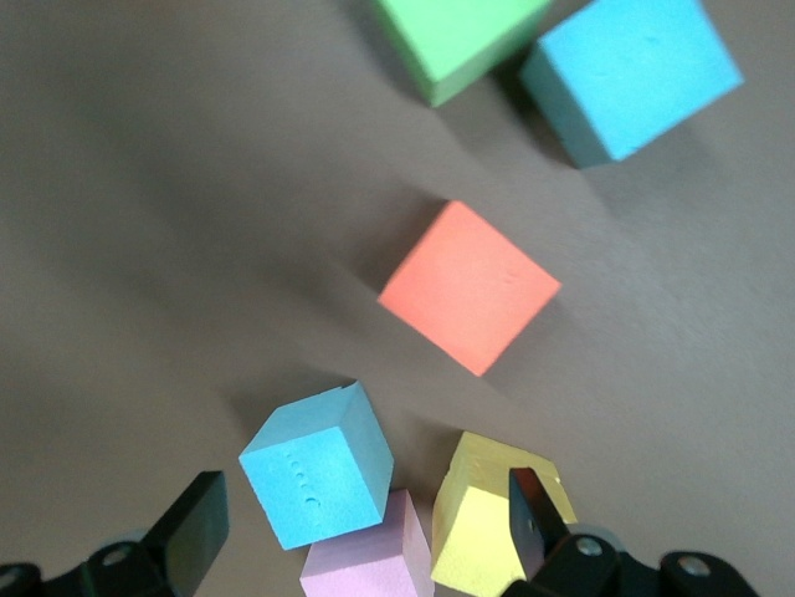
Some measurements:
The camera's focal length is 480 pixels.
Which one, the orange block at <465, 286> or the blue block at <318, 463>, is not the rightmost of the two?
the blue block

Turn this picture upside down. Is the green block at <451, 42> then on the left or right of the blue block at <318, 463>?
left

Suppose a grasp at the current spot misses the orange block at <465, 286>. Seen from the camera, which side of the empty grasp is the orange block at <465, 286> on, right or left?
right

